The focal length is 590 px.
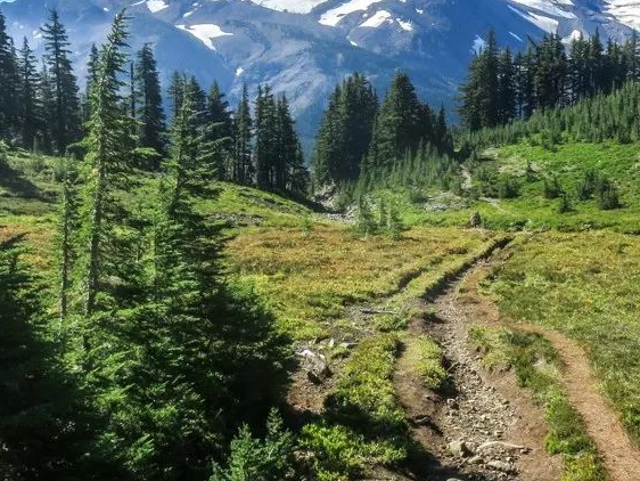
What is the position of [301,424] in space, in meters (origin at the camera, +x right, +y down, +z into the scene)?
(-0.44, 5.40, 18.53)

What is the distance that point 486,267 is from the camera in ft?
136

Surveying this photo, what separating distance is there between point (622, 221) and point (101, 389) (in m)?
53.4

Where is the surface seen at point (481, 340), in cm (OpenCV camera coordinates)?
(705, 428, 2553)

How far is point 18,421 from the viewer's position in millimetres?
10041

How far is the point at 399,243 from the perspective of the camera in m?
50.2

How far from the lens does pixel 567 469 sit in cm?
1503

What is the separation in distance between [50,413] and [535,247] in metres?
41.1

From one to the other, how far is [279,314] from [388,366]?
28.5 ft

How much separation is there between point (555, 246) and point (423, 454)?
108ft

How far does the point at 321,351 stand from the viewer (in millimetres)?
24827

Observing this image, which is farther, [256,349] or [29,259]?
[29,259]

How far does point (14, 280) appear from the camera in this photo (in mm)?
11615

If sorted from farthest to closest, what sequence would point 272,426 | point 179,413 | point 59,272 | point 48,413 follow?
point 59,272
point 179,413
point 272,426
point 48,413

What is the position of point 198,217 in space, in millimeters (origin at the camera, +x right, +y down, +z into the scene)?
(-3728, -802, 19406)

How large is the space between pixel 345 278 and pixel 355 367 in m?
15.6

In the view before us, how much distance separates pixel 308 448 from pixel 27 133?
78571mm

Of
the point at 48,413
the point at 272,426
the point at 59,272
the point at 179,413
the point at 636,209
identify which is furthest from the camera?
the point at 636,209

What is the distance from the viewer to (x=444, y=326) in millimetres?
28941

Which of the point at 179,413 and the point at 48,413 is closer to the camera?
the point at 48,413

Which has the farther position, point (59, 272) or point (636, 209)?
point (636, 209)

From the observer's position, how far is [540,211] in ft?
203

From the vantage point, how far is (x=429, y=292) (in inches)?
1364
